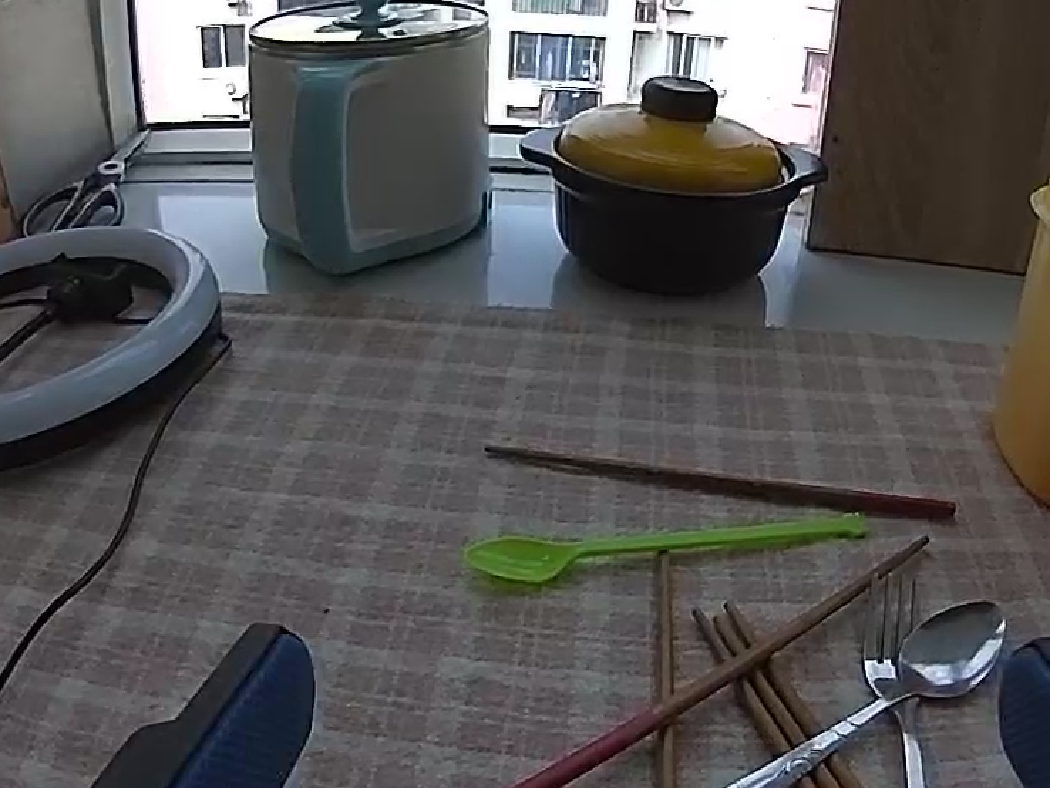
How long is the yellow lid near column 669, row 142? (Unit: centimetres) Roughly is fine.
13 centimetres
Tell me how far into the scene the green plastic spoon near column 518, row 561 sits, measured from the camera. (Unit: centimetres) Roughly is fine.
34 centimetres
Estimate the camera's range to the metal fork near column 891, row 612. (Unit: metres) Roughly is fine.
0.35 metres
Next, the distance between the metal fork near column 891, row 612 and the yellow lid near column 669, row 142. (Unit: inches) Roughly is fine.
12 inches
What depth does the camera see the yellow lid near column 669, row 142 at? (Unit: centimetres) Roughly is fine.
52 centimetres
